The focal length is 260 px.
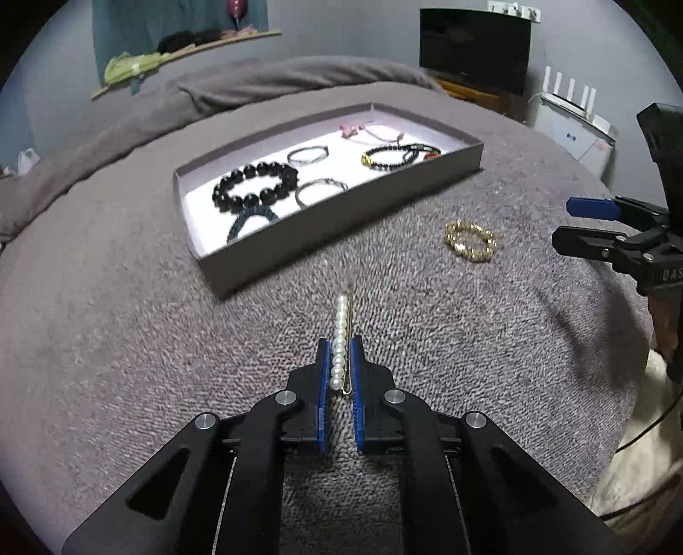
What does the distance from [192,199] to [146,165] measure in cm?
27.8

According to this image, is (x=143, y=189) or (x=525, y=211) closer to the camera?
(x=525, y=211)

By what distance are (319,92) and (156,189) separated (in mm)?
505

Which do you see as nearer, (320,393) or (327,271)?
(320,393)

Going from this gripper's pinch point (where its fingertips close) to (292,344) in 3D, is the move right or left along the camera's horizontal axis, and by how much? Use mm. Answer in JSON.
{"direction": "left", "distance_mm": 25}

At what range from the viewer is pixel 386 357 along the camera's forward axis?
125 mm

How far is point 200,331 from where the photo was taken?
14.1 centimetres

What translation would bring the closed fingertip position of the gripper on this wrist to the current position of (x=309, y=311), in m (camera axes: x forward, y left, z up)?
(0.014, 0.017, 0.019)

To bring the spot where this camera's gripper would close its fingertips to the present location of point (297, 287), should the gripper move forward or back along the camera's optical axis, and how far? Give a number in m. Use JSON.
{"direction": "forward", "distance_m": 0.025}

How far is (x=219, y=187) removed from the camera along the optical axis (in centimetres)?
23.4

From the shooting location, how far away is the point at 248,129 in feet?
1.280

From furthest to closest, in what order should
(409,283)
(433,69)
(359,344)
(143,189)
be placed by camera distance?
(433,69) → (143,189) → (409,283) → (359,344)

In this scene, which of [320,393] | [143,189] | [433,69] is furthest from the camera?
[433,69]

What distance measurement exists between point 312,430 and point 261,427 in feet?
0.048

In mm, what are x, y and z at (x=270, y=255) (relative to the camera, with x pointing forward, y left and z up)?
(159, 44, 17)

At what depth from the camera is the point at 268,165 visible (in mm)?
253

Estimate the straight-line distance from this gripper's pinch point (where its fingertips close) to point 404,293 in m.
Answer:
0.050

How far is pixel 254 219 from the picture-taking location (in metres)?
0.208

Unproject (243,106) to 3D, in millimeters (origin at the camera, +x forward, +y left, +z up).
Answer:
(546, 259, 465)

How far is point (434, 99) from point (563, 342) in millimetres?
626

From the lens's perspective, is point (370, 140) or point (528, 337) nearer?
point (528, 337)

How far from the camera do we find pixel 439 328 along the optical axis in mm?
135

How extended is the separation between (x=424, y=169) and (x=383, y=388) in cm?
17.7

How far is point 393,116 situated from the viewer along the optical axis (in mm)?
315

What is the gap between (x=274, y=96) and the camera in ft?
1.853

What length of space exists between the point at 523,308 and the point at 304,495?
0.170m

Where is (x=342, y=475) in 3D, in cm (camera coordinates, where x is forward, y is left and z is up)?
(9.2, 0.0, -8.4)
